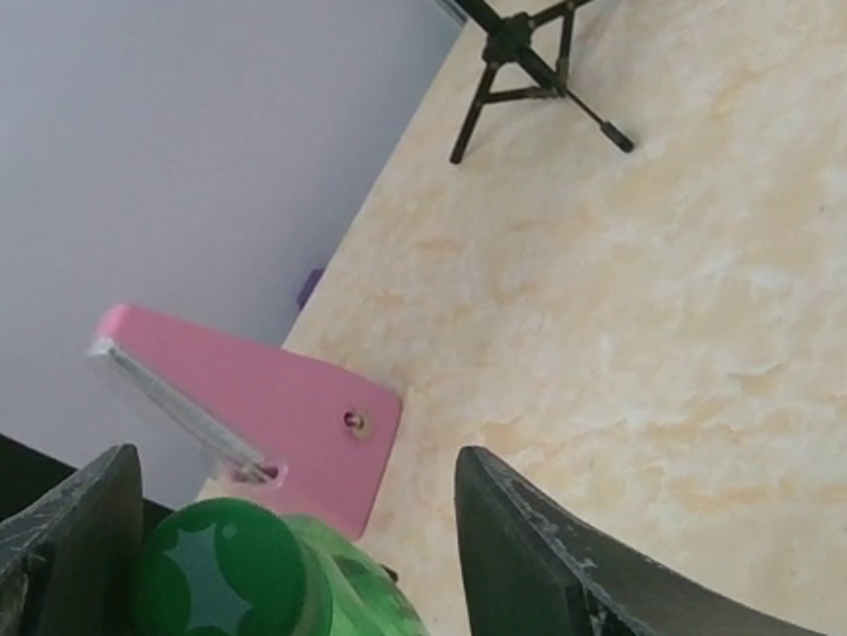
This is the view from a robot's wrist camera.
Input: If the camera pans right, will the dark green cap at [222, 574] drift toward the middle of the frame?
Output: No
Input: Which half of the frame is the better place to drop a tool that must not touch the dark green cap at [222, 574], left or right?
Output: Right
